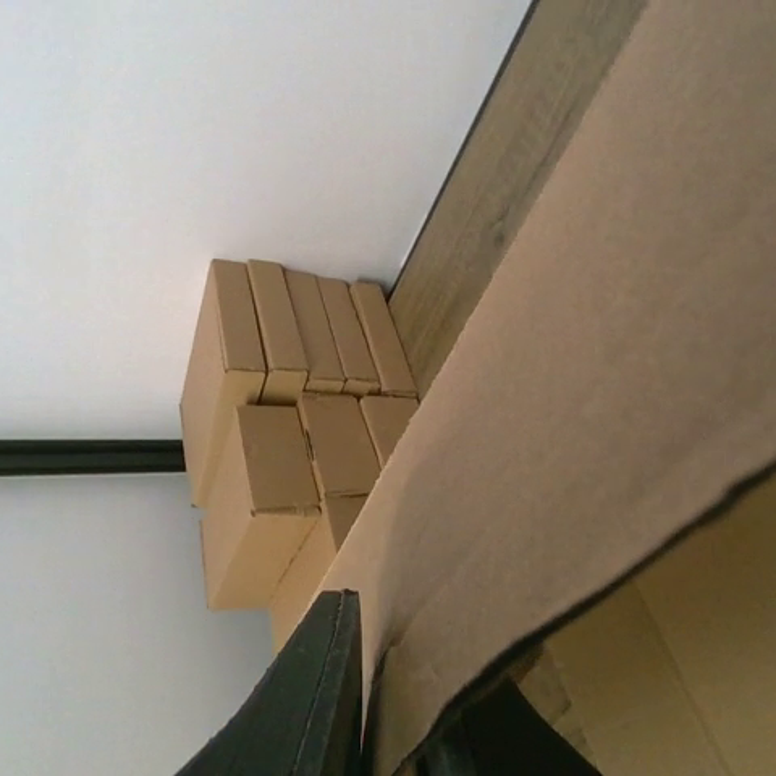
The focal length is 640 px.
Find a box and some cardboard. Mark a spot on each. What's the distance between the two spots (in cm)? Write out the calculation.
Box: pixel (280, 332), depth ≈ 53.2 cm
Cardboard: pixel (225, 362), depth ≈ 49.1 cm
Difference in the image plane ≈ 4.5 cm
Depth difference = 53.2 - 49.1 = 4.1 cm
Total distance = sqrt(difference in the image plane^2 + depth difference^2) = sqrt(4.5^2 + 4.1^2) = 6.1 cm
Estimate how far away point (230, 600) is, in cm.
54.9
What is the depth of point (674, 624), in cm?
29.2
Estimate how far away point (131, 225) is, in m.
0.514
